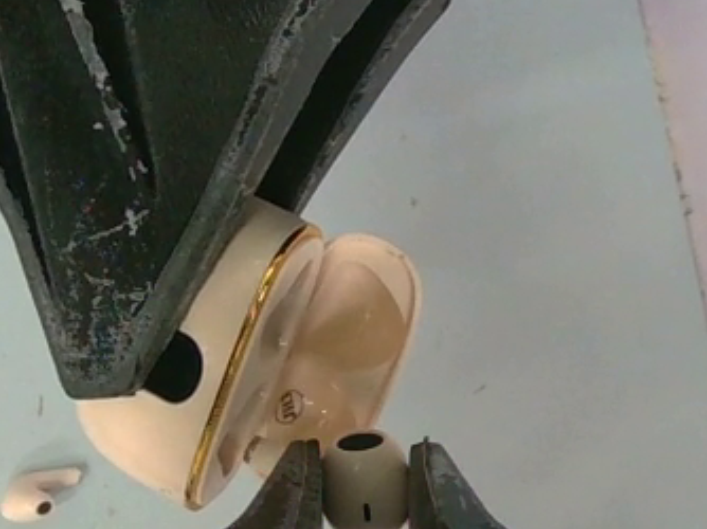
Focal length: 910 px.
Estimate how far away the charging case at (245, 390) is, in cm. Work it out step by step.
True span ≈ 5.5 cm
Opposite edges: (163, 491), (372, 238)
Apparent span = √((372 − 163)² + (491 − 238)²) = 328 px
Distance from the camera = focal length × true span / apparent span = 910 × 5.5 / 328 = 15.3 cm
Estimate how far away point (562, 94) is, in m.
0.54
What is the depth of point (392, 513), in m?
0.14
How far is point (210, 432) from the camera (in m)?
0.14
